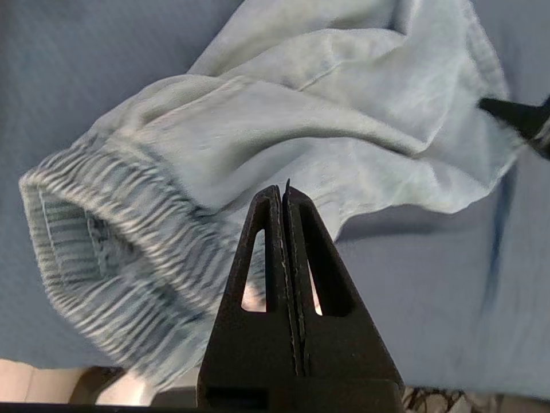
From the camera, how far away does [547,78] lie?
54.0cm

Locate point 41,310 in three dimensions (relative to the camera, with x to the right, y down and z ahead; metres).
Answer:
(-0.172, 0.076, 0.258)

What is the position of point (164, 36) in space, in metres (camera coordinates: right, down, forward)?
(-0.088, -0.134, 0.287)

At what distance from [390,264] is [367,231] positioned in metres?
0.053

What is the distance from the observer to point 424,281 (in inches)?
17.46

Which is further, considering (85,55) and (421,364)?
(421,364)

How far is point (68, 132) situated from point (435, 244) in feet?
1.304

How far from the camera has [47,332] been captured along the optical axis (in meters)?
0.266

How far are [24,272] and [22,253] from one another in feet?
0.044

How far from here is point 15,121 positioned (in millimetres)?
242

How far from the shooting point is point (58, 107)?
251 mm

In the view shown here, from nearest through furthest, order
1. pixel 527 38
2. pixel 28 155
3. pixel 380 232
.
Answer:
pixel 28 155 → pixel 380 232 → pixel 527 38

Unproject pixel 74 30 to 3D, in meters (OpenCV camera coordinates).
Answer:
(-0.145, -0.127, 0.256)

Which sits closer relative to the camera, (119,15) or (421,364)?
(119,15)

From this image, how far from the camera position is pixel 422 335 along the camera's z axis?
0.452 metres

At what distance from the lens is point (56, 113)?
25.1cm

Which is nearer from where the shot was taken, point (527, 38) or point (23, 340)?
point (23, 340)

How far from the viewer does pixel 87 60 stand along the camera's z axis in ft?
0.853

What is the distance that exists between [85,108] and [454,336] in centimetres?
48.6

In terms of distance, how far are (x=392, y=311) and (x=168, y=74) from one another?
13.16 inches

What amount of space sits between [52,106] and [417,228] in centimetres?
37.7

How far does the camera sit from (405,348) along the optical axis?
1.450 ft

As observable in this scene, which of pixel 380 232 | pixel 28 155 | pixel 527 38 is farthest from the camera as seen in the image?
pixel 527 38
